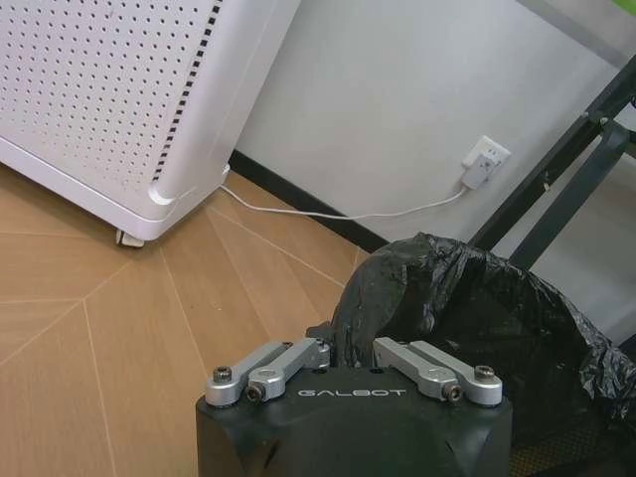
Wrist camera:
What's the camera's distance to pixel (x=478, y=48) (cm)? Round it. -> 89
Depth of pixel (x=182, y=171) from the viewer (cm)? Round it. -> 60
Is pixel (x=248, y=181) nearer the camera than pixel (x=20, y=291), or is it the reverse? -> pixel (x=20, y=291)
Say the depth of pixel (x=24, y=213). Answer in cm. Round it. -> 63
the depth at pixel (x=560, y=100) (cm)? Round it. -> 90
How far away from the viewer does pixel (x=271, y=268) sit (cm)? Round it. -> 86
